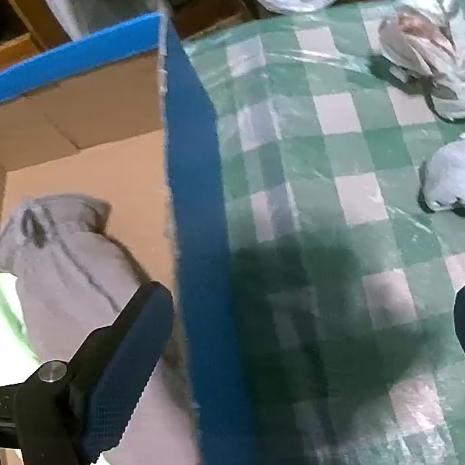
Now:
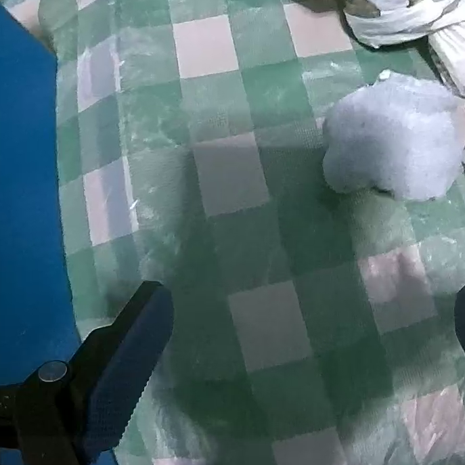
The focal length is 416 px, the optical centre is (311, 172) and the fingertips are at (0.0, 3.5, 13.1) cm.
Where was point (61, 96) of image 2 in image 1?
[223, 139]
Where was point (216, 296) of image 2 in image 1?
[353, 278]
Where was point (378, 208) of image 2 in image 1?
[456, 224]
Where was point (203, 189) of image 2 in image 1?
[344, 208]
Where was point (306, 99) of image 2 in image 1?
[407, 153]
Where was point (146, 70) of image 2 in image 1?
[297, 125]
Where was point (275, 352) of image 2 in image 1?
[392, 317]
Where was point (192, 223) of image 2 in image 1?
[337, 229]
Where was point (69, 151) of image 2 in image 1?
[234, 178]
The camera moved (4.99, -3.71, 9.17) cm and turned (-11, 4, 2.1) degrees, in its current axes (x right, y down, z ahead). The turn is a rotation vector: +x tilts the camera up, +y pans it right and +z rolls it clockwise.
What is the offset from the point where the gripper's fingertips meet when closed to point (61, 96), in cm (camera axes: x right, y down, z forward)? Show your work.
Same point in image 1: (223, 139)
Lens distortion: too large to triangulate
Depth by eye ≈ 19.6 cm
Right of the camera ≈ -13.8 cm
Down from the camera ≈ -4.2 cm
Offset = (right, down, depth) − fingertips = (-13.8, -4.2, 19.6) − (0.0, 3.5, 13.1) = (-13.8, -7.7, 6.5) cm
Between the fingers? no
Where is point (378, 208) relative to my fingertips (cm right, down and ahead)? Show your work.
Same point in image 1: (456, 224)
Lens distortion: small
With the camera's turn undone = (456, 224) rotated by (11, -4, -2.1) degrees = (424, 139)
Disparity in y = 139 − 208 = -69 px
Pixels from centre = 139 − 172 = -33 px
Depth = (focal length × move down − pixels from centre × move ahead) ÷ disparity = (416 × (-3.71) − (-33) × 9.17) ÷ (-69) = (-1543.36 − (-302.61)) ÷ (-69) = -1240.75 ÷ (-69) = 18.0 cm
Right of the camera = (x − centre x) × depth ÷ focal length = (378 − 311) × 18.0 ÷ 416 = 2.9 cm
Down from the camera = (y − centre y) × depth ÷ focal length = (208 − 172) × 18.0 ÷ 416 = 1.6 cm
Offset = (right, down, depth) − fingertips = (2.9, 1.6, 18.0) − (0.0, 3.5, 13.1) = (2.9, -1.9, 4.9) cm
Between the fingers? no
